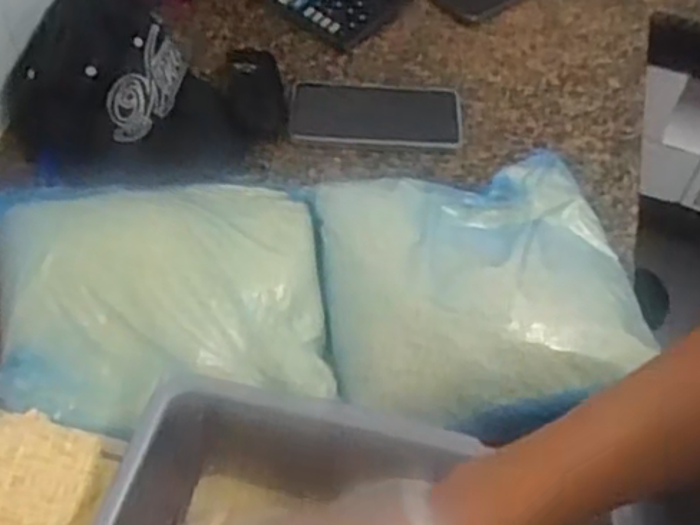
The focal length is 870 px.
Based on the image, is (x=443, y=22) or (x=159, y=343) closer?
(x=159, y=343)

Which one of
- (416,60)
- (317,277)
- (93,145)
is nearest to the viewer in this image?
(317,277)

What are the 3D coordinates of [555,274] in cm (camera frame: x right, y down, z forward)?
(16.2, 1.0, 68.1)

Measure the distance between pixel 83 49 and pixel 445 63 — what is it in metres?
0.364

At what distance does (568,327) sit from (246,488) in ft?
0.868

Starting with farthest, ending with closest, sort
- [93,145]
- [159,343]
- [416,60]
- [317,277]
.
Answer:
[416,60] > [93,145] > [317,277] > [159,343]

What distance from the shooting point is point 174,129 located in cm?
81.5

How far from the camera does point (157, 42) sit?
818 millimetres

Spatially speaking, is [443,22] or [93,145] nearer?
[93,145]

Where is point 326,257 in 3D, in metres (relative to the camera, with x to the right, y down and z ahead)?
(-0.019, -0.004, 0.710)

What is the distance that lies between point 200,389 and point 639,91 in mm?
587

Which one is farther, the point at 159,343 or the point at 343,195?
the point at 343,195

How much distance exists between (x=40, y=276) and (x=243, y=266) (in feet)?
0.496

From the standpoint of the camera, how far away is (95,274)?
0.649m

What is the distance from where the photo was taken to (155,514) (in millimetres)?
577

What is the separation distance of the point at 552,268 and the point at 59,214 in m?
0.388

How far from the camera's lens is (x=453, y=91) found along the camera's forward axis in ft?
2.897

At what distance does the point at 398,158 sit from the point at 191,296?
0.277m

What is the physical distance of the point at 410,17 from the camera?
93.4 centimetres

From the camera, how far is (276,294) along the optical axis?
0.665m

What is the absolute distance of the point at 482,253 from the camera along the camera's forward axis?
0.683m

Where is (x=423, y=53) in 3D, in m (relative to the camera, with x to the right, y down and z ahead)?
(0.078, -0.220, 0.913)

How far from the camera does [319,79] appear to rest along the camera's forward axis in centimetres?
88.8
